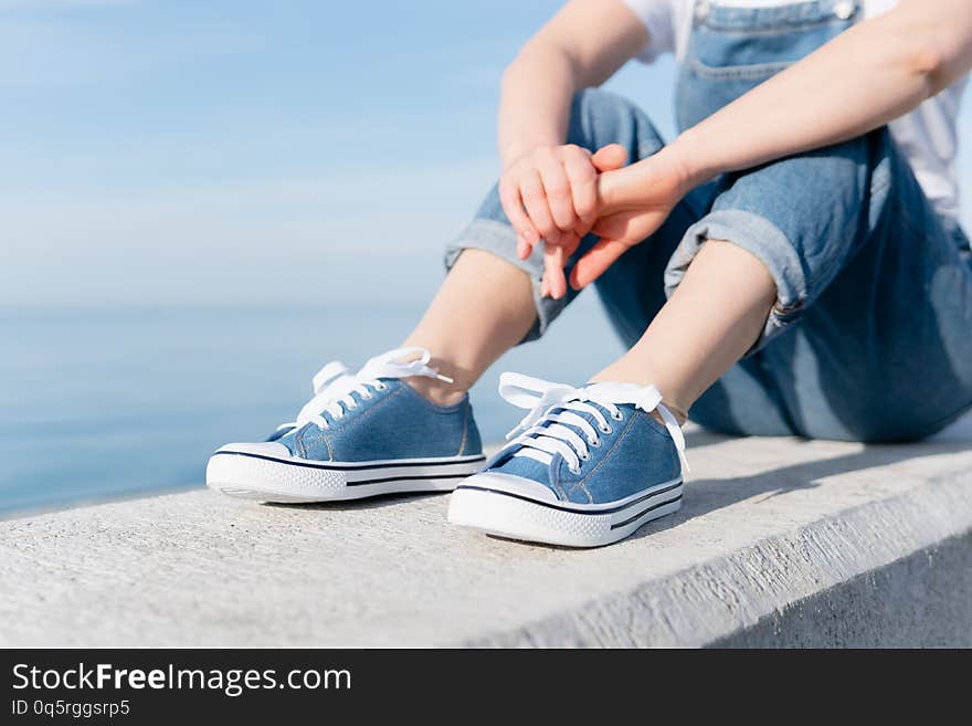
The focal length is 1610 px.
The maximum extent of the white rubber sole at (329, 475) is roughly 0.24 metres.
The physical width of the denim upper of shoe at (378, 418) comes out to 0.10 metres.
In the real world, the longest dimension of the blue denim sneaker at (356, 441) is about 0.25 metres.
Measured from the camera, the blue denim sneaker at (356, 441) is 1.45 metres away.
